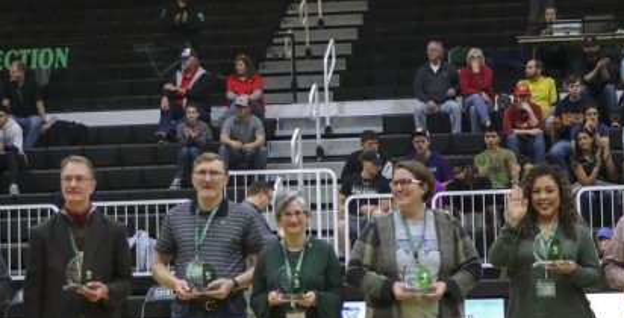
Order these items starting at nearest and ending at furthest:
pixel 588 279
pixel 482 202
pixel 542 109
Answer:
1. pixel 588 279
2. pixel 482 202
3. pixel 542 109

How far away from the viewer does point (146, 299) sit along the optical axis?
50.9 ft

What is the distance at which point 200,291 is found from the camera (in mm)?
7890

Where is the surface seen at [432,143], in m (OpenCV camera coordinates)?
(1.39, -0.18, 18.14)

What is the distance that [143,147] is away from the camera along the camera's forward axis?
63.0 feet

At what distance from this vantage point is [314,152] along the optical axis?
20.1 meters

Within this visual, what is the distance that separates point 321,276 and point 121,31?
1592cm

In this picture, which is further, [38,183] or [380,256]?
[38,183]

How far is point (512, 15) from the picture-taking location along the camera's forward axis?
2241 centimetres

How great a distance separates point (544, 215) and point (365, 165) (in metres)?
7.99

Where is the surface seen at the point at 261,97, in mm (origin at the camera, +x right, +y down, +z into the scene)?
(-611, -739, 19049)

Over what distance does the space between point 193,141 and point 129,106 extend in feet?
9.26

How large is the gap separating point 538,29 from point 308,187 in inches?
183

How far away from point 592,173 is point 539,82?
293 cm

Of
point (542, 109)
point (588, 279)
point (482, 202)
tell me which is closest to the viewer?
point (588, 279)

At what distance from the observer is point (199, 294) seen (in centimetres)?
788

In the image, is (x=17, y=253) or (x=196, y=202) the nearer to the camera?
(x=196, y=202)

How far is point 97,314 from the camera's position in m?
7.96

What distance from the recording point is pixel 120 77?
20703 mm

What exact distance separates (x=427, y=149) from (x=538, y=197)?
812 cm

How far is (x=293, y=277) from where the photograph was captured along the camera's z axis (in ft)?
25.7

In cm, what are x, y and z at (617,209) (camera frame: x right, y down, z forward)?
(288, 48, 1476)

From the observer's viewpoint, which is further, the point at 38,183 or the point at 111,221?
the point at 38,183
